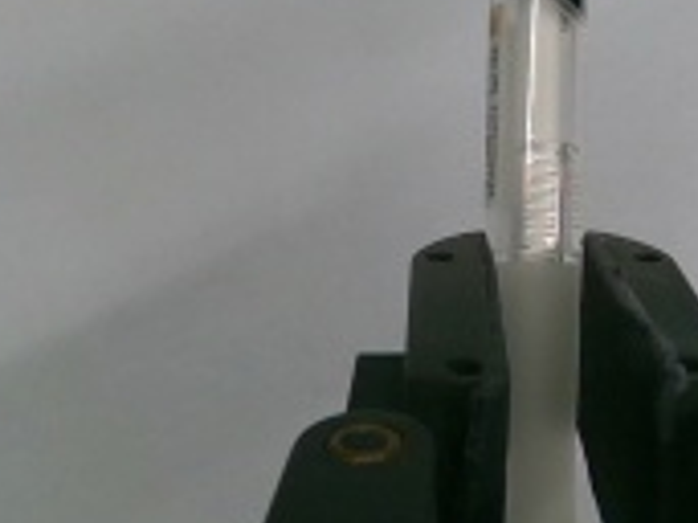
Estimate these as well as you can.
Query: Report the depth value at the pen at x=536, y=181. Answer in a sentence.
Result: Along the camera's viewing axis, the pen at x=536, y=181 is 0.098 m out.
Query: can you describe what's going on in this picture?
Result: two dark gripper jaws are positioned on either side of a slim, see-through pen-like object with a frosted, whitish lower section. the background is a plain grey surface with a soft shadow running across it, and the image is a bit blurry.
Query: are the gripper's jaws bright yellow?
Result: no, they're a dark, nearly black colour.
Query: Point x=328, y=304: more than 0.08 m from the lens or not? Reply YES or NO.
Result: YES
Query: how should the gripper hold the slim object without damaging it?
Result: close the jaws gently and evenly on its sides, since the clear barrel could crack if squeezed too hard.
